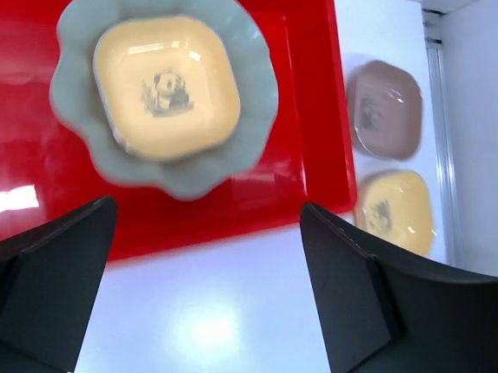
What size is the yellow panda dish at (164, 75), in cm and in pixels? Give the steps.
True size: about 13.8 cm
Opposite edges: (147, 20), (187, 154)
Size in the image = sqrt((187 - 147)^2 + (154 - 20)^2) = 140 px
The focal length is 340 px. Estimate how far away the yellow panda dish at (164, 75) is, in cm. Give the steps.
Depth = focal length * true size / size in the image = 340 * 13.8 / 140 = 33.5 cm
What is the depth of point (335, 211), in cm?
39.7
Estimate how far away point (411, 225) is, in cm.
54.6
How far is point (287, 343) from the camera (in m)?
0.444
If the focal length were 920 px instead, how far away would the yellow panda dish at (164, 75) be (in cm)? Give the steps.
Depth = focal length * true size / size in the image = 920 * 13.8 / 140 = 90.7 cm
